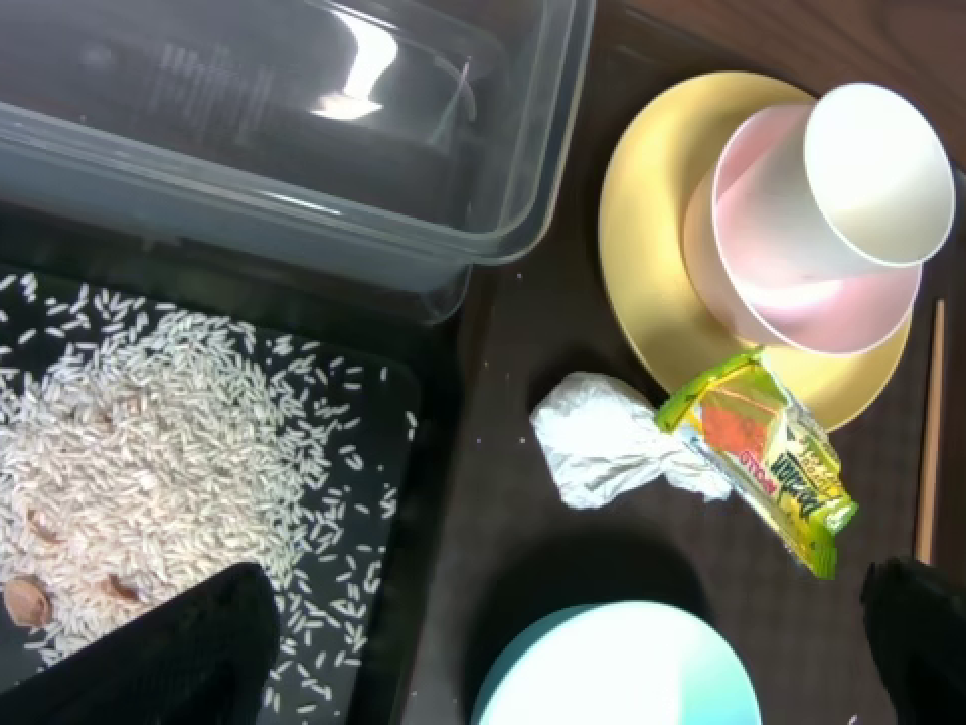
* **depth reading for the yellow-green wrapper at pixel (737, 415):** 27.9 cm.
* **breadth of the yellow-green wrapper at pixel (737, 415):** 4.7 cm.
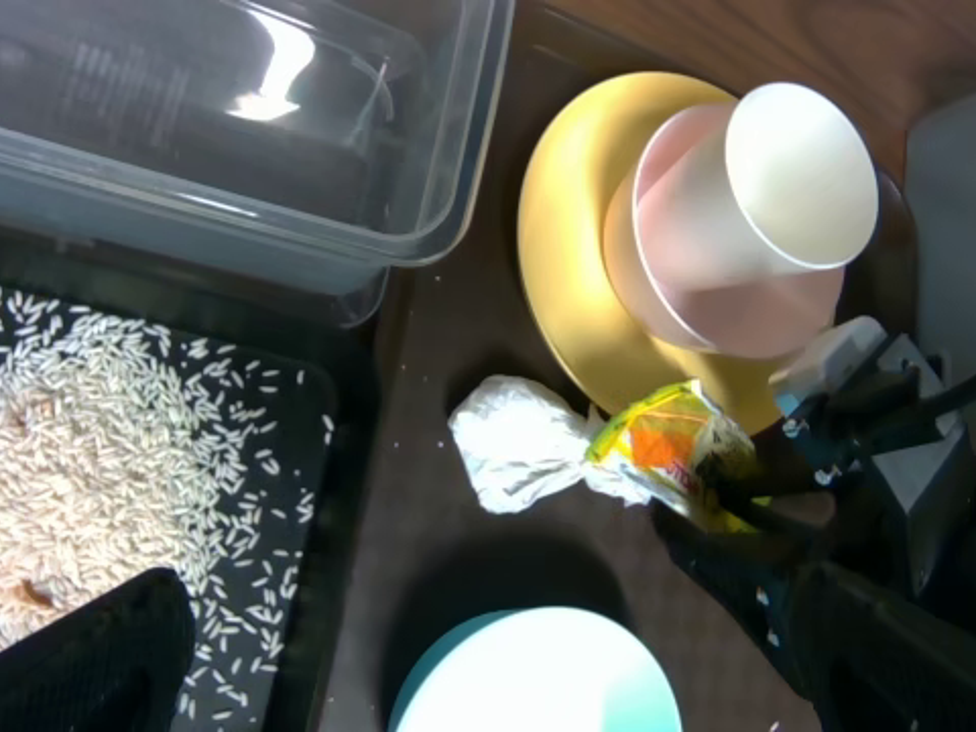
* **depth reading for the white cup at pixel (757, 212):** 25.0 cm.
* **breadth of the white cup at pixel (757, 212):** 6.7 cm.
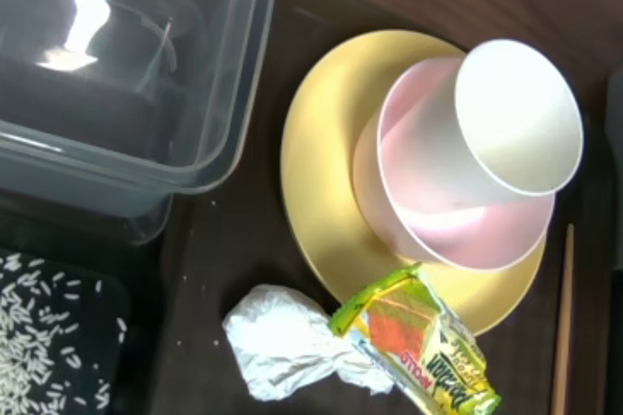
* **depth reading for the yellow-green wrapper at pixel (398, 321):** 27.9 cm.
